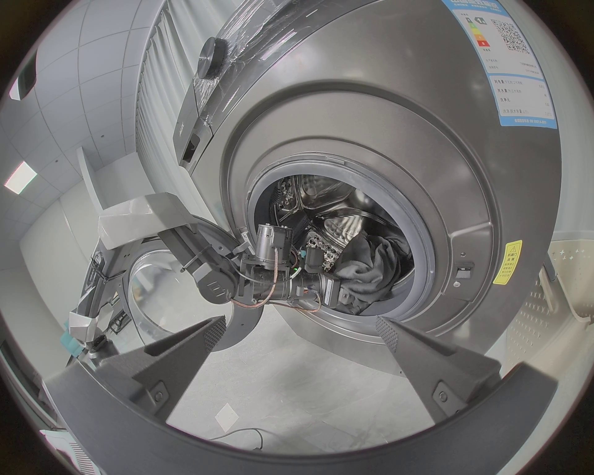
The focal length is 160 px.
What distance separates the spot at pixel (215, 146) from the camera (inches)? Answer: 8.8 in
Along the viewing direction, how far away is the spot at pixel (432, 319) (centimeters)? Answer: 17.6 cm
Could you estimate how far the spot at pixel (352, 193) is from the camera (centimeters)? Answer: 44.6 cm
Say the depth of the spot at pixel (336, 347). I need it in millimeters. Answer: 461 mm
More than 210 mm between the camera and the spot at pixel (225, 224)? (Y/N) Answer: Y
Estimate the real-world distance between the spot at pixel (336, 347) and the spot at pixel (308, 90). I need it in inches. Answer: 24.4 in
